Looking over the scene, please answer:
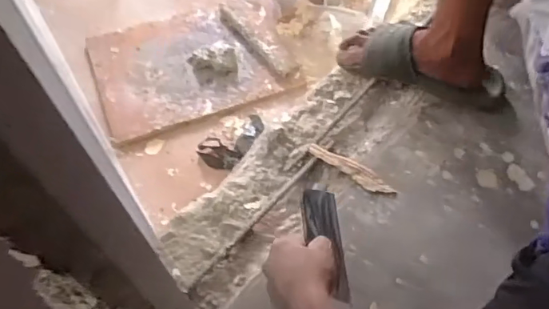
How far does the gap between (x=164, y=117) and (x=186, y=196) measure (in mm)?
210

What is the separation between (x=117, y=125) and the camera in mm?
1195

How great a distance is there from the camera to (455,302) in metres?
0.682

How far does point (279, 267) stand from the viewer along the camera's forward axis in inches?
20.82

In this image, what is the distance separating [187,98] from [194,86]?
0.120 feet

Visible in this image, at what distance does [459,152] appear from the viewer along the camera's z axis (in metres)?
0.803

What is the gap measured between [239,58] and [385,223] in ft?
2.182

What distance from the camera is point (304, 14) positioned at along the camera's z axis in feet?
4.409

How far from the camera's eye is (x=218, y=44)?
4.206 feet

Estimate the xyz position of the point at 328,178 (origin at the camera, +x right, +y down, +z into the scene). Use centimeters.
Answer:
(8.5, 3.7, 78.3)

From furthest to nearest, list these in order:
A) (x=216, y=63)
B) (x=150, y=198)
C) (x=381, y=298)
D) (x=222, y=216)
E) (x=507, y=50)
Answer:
(x=216, y=63)
(x=150, y=198)
(x=507, y=50)
(x=222, y=216)
(x=381, y=298)

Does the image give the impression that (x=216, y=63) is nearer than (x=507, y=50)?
No

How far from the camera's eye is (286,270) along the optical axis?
0.515 meters

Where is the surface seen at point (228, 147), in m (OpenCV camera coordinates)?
(-0.106, -0.015, 1.138)

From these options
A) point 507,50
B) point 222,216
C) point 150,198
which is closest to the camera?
point 222,216

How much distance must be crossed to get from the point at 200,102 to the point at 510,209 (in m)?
0.731

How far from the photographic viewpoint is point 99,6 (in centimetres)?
145.3

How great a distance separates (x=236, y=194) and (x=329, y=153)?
16.3 centimetres

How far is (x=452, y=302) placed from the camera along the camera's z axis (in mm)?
682

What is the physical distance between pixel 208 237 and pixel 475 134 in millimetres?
460

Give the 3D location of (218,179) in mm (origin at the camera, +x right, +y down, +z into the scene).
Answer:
(-126, 57, 1123)

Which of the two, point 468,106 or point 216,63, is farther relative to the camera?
point 216,63

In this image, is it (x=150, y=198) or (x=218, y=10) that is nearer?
(x=150, y=198)
